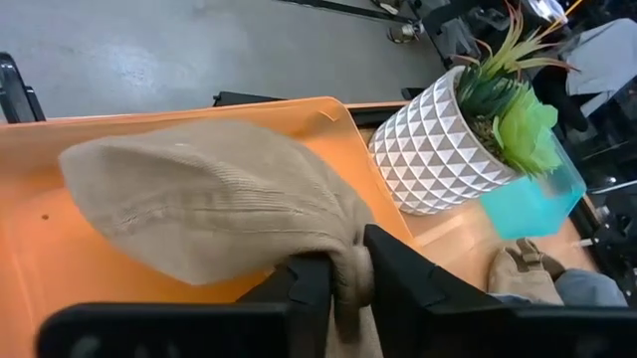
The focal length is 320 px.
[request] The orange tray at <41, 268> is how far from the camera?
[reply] 186 mm
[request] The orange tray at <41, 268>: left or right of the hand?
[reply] left
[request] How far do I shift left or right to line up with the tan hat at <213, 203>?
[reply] 43 mm left
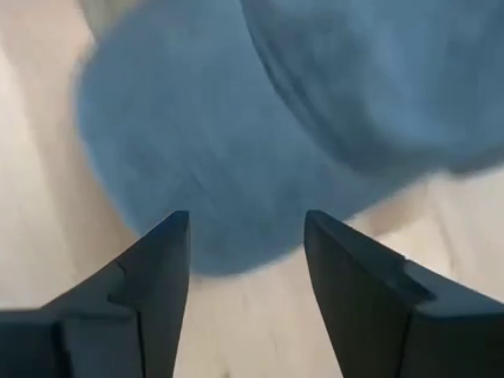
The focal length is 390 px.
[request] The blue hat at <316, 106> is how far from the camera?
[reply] 134 mm
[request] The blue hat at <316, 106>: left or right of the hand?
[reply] right
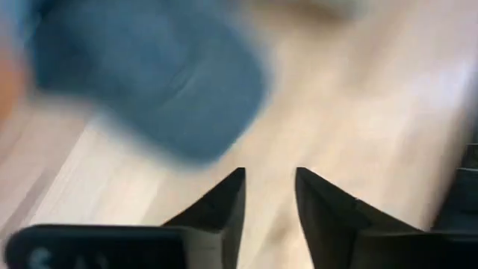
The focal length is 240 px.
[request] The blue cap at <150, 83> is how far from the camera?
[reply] 252 mm
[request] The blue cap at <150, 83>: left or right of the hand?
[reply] left
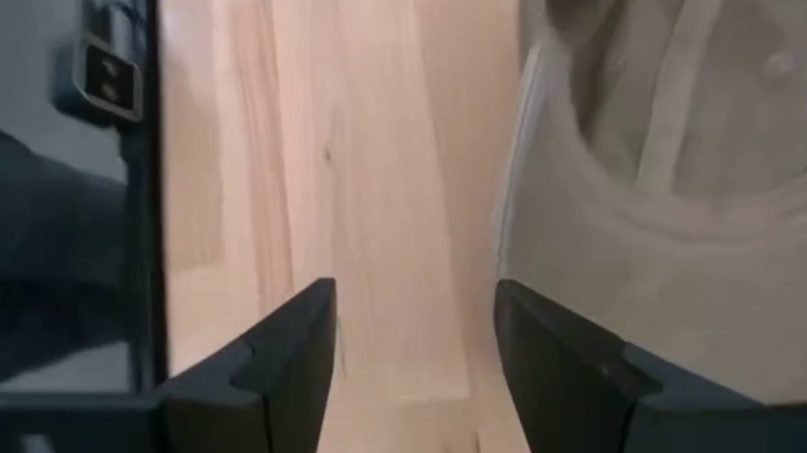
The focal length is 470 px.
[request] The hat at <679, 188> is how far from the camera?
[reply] 218 mm
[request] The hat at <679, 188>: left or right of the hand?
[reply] right
